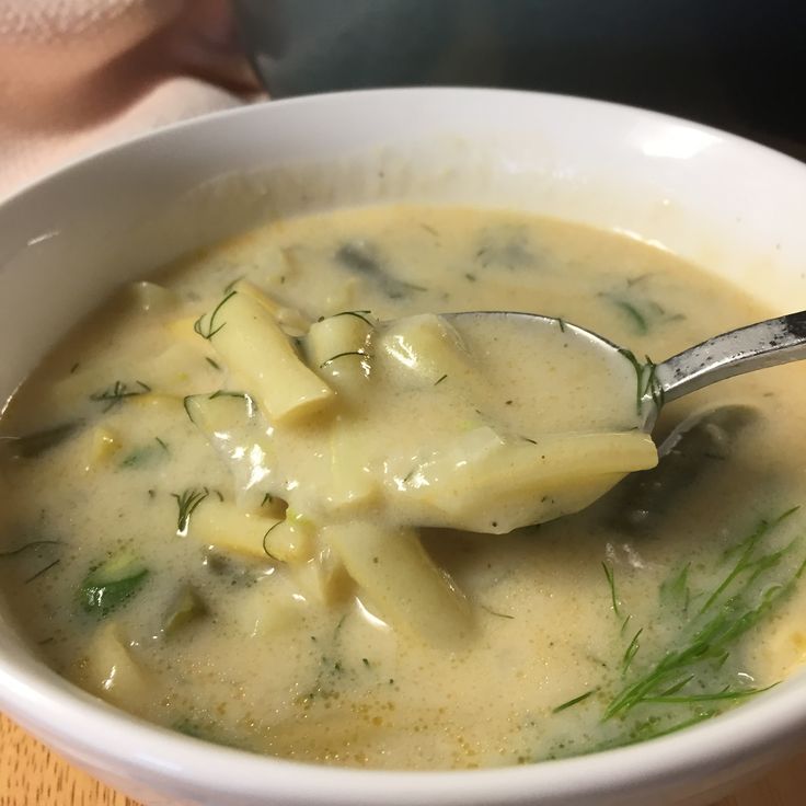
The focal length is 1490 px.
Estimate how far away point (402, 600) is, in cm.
24.5
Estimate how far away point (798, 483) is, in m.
0.272
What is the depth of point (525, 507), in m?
0.248
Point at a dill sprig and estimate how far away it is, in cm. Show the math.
Pixel: (713, 629)
Endpoints: (610, 718), (794, 510)
Size in pixels = sqrt((794 - 610)^2 + (718 - 510)^2) = 278 px
Real size: about 4.6 cm
Distance from the camera = focal length * real size / size in pixels = 1490 * 4.6 / 278 = 24.7 cm
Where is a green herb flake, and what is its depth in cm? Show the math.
Pixel: (112, 584)
Endpoints: (82, 608), (141, 561)
Size in pixels = sqrt((141 - 82)^2 + (608 - 561)^2) = 75 px
Real size: about 1.3 cm
Distance from the camera = focal length * real size / size in pixels = 1490 * 1.3 / 75 = 25.8 cm
